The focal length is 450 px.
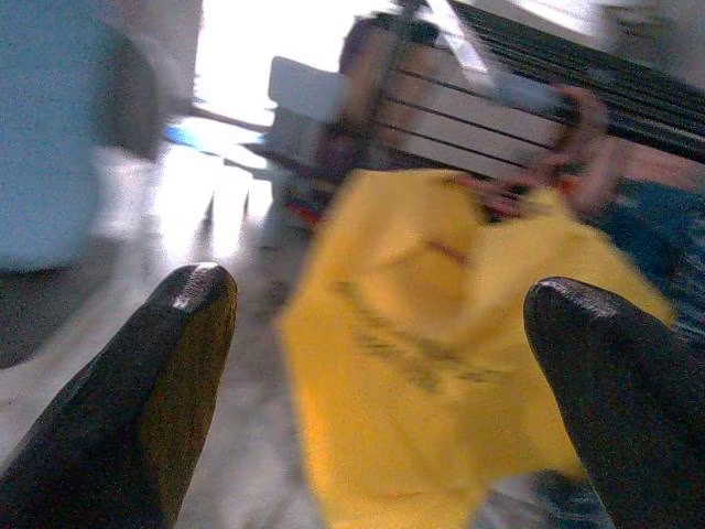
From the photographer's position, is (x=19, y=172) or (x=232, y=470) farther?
(x=232, y=470)

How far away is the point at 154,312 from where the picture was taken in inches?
2.90

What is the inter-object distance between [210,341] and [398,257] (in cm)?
39.1

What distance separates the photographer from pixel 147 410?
0.197 feet

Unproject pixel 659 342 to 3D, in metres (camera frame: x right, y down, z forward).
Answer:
(0.047, 0.012, 0.069)

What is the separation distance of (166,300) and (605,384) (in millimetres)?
75

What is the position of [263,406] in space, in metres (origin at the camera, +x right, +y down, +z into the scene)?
(-0.207, 0.318, 0.999)

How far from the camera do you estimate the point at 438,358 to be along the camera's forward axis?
47.3 centimetres

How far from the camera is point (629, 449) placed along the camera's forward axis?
0.068 meters

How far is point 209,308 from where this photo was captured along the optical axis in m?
0.081

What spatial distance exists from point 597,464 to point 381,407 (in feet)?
1.597

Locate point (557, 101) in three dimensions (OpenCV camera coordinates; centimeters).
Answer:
(15.6, -12.5, 34.9)

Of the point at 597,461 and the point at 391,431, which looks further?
the point at 391,431

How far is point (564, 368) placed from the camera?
0.284ft

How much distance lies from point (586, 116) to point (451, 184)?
0.133m

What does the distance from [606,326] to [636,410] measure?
0.046ft

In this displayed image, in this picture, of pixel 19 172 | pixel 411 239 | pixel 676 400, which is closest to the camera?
pixel 676 400

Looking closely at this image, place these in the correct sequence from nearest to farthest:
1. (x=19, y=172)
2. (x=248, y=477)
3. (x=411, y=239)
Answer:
(x=411, y=239)
(x=19, y=172)
(x=248, y=477)

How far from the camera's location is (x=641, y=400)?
0.066 meters

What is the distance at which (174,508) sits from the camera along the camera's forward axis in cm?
7.3

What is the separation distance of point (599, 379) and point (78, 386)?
8.0 cm

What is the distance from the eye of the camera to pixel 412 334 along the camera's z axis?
48.2cm

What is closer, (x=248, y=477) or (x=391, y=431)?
(x=391, y=431)
